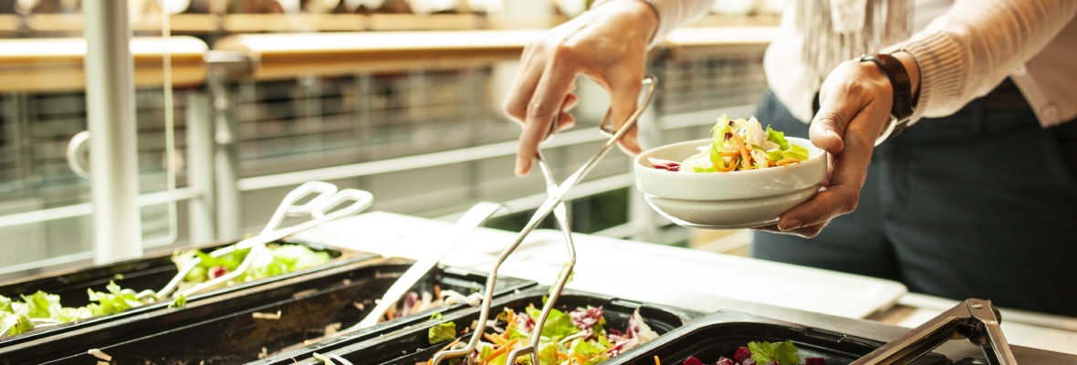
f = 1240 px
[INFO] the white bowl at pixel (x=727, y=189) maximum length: 0.134 m
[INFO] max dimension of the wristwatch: 0.068 m
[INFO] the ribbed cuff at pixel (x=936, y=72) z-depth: 1.111 m
